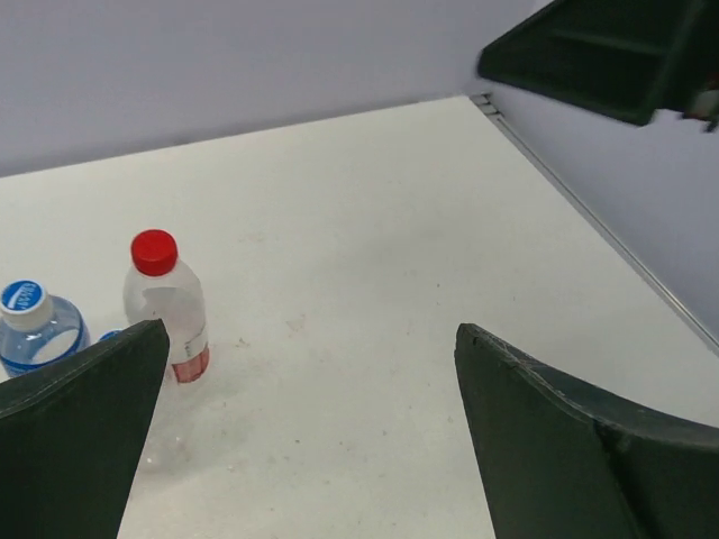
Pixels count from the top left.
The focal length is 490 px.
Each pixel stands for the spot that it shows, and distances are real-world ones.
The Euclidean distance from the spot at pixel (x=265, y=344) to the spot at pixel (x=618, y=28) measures 18.1 inches.
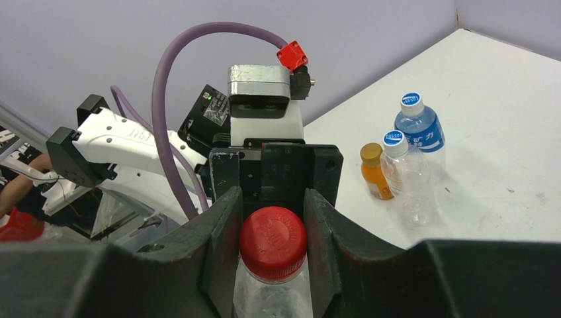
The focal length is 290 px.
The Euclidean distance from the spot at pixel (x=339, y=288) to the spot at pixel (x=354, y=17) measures 30.2 inches.
